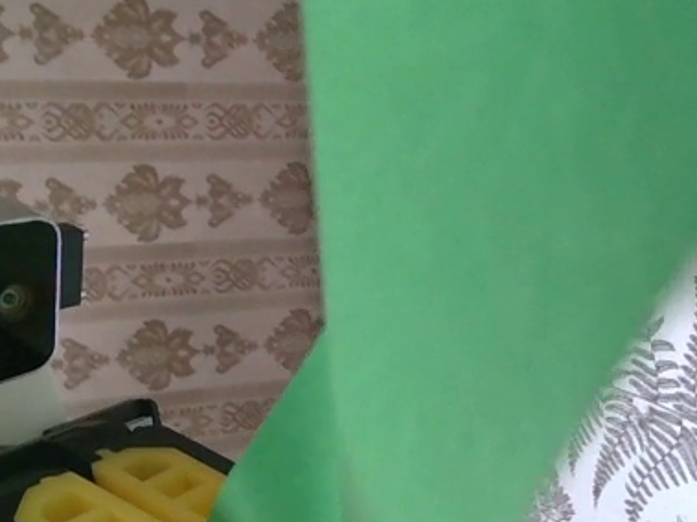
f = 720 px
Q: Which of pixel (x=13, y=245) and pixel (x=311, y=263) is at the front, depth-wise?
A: Pixel (x=13, y=245), I think.
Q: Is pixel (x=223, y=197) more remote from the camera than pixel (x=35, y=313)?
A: yes
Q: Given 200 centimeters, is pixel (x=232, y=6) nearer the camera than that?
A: yes
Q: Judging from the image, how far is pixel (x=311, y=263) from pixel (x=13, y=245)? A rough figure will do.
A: I'd say 52 centimeters.
